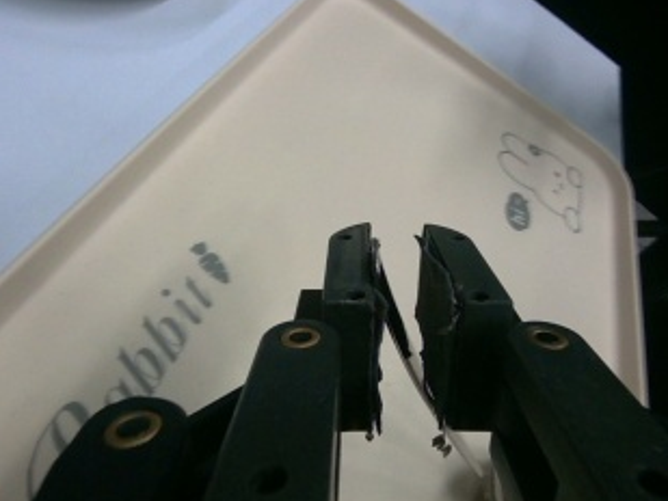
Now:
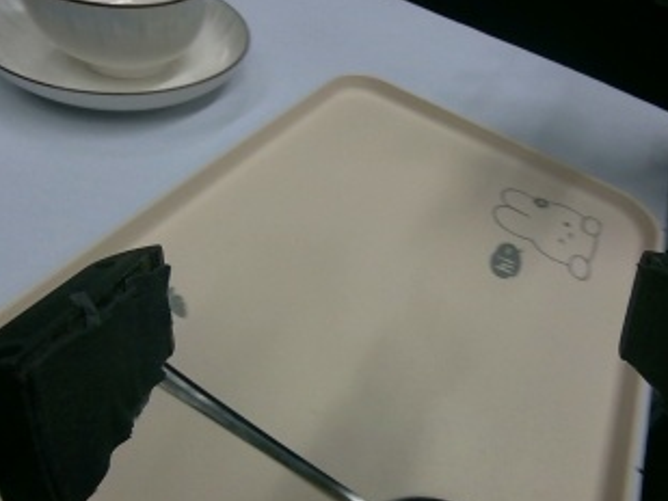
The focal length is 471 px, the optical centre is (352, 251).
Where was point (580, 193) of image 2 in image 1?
[562, 141]
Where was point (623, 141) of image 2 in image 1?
[584, 87]
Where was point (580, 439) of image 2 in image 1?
hidden
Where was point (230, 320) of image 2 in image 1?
[278, 286]
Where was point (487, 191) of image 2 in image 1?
[489, 133]
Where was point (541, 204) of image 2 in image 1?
[534, 151]
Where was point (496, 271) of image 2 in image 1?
[512, 223]
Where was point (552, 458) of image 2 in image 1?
hidden
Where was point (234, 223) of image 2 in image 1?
[253, 160]
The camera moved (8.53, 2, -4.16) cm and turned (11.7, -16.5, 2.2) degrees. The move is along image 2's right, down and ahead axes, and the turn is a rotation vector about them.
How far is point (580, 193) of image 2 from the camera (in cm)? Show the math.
In image 1: (562, 141)
Lens distortion: small
Without the rotation = (562, 141) rotated by (-11.7, 16.5, -2.2) degrees = (740, 216)
Disparity in x = 740 − 580 = 160 px
Pixels from centre = 740 − 352 = 388 px
Depth = (focal length × move right − pixels from centre × move ahead) ÷ disparity = (471 × 8.53 − 388 × (-4.16)) ÷ 160 = (4017.63 − (-1614.08)) ÷ 160 = 5631.71 ÷ 160 = 35.2 cm
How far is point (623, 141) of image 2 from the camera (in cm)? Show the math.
In image 1: (584, 87)
Lens distortion: small
Without the rotation = (584, 87) rotated by (-11.7, 16.5, -2.2) degrees = (759, 154)
Disparity in x = 759 − 623 = 136 px
Pixels from centre = 759 − 352 = 407 px
Depth = (focal length × move right − pixels from centre × move ahead) ÷ disparity = (471 × 8.53 − 407 × (-4.16)) ÷ 136 = (4017.63 − (-1693.12)) ÷ 136 = 5710.75 ÷ 136 = 42.0 cm
